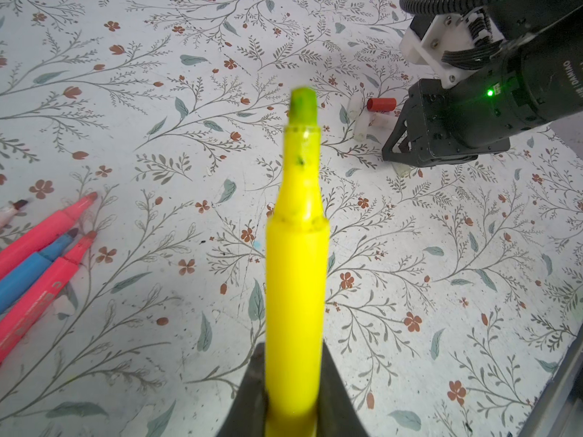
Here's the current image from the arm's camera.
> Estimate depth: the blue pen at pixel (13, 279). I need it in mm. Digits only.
171
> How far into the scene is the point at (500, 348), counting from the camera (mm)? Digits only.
248
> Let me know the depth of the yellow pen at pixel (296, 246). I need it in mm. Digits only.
54
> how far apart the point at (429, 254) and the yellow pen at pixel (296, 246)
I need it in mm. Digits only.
269
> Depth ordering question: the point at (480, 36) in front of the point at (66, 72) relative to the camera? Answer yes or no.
yes
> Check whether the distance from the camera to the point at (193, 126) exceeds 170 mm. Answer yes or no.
yes
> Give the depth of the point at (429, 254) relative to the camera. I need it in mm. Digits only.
273
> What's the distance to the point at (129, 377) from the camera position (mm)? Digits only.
174
